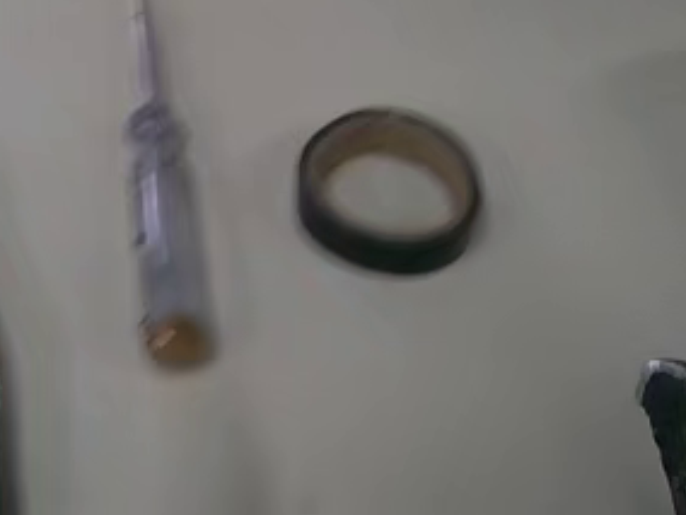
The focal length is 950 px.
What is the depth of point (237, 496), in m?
0.182
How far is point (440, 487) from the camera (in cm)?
18.2
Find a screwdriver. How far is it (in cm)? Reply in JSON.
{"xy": [167, 238], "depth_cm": 20.6}
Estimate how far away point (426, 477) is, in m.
0.183
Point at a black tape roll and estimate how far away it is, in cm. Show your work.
Pixel: (392, 134)
Edge pixels: (298, 192), (479, 192)
Span in pixels = 479 − 298 = 181 px
Actual span ≈ 4.1 cm
Distance = focal length × actual span ÷ span in pixels = 950 × 4.1 ÷ 181 = 21.5 cm
